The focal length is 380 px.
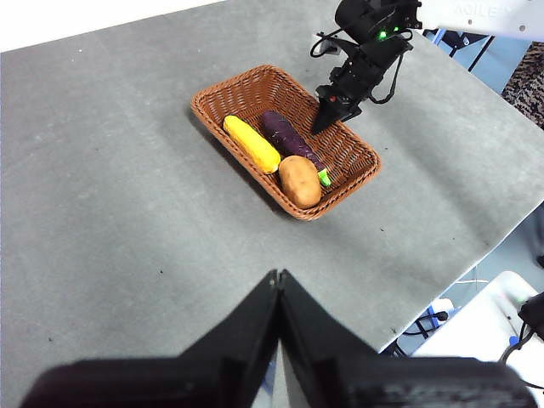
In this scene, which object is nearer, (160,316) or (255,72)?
(160,316)

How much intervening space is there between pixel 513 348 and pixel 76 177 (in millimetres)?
683

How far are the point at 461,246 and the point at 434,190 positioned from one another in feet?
0.371

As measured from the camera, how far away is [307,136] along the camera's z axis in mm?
703

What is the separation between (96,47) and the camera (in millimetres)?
745

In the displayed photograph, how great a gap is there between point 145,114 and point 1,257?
31.4 centimetres

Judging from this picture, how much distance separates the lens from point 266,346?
0.331 ft

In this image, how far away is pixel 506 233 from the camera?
0.672 metres

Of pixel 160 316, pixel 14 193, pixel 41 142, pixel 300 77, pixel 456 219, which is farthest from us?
pixel 300 77

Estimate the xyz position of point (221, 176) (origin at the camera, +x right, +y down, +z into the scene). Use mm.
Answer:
(-93, -46, 630)

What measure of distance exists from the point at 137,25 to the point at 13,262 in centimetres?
54.4

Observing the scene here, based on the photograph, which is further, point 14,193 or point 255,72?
point 255,72

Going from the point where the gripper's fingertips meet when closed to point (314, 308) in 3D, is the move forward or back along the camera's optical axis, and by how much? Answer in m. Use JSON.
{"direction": "back", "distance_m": 0.032}

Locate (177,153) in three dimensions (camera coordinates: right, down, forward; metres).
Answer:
(-0.168, -0.085, 0.640)

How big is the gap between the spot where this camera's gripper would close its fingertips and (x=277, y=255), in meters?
0.438

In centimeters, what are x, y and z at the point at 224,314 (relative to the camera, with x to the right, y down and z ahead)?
(-7.0, 14.5, 50.7)

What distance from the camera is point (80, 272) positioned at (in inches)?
19.85

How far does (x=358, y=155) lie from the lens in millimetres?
649

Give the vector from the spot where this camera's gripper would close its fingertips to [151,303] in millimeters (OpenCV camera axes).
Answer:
(-163, 101, 365)

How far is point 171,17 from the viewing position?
0.839 meters

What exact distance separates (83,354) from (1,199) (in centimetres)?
25.9

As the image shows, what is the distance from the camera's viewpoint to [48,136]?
0.613 m

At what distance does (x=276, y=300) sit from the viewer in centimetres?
10.9

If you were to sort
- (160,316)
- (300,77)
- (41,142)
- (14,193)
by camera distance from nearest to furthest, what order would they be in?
1. (160,316)
2. (14,193)
3. (41,142)
4. (300,77)

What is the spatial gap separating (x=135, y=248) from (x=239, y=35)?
21.40 inches

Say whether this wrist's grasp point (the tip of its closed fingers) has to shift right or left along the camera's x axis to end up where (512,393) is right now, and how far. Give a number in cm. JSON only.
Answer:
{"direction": "right", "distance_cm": 3.2}

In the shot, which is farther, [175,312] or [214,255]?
[214,255]
